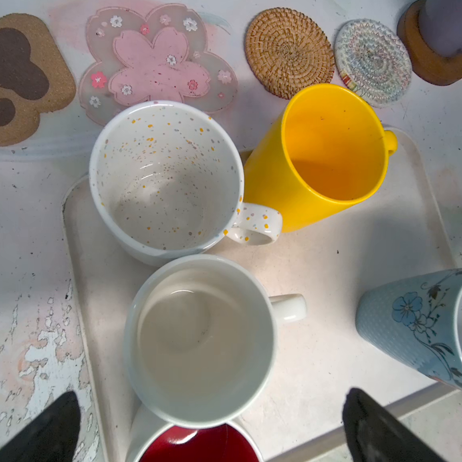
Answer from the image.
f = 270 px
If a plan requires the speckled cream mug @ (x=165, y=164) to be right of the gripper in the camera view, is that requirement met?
no

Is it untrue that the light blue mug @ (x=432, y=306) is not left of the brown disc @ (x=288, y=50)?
no

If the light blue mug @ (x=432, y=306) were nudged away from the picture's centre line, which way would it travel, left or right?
right

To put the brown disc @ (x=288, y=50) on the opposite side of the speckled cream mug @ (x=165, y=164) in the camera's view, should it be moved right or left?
left

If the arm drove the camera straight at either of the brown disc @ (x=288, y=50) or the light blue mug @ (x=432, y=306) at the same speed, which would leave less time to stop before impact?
the light blue mug

